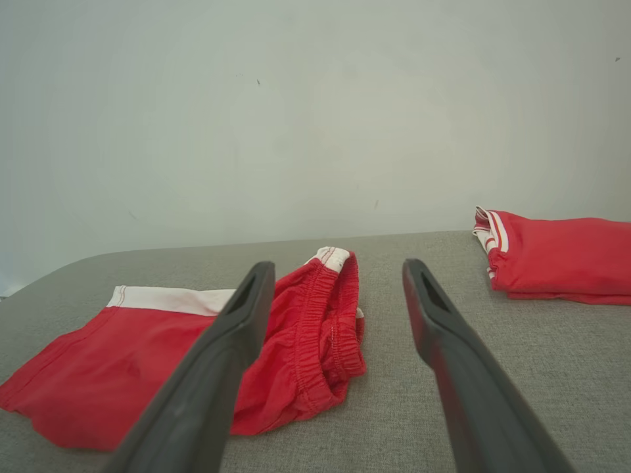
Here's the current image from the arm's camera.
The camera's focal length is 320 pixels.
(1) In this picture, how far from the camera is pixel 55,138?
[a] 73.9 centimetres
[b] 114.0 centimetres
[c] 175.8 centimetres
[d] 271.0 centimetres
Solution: a
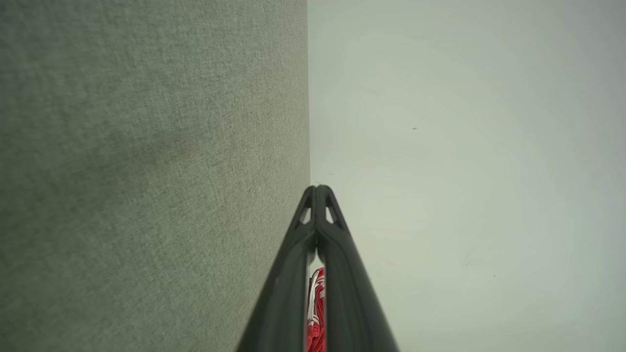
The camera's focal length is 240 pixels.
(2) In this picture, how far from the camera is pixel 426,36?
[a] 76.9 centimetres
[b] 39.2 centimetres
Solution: b
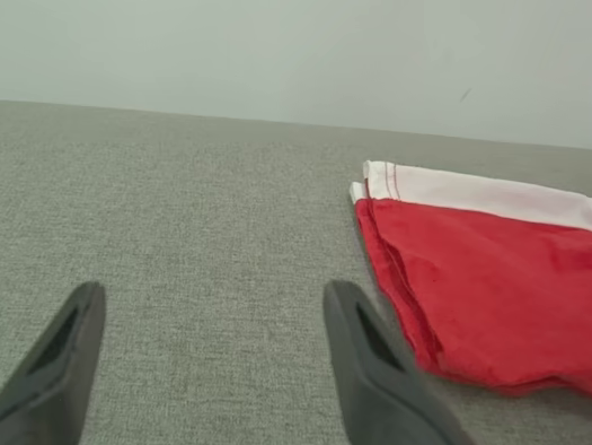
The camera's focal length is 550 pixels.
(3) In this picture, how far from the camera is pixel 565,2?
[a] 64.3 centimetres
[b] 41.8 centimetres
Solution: a
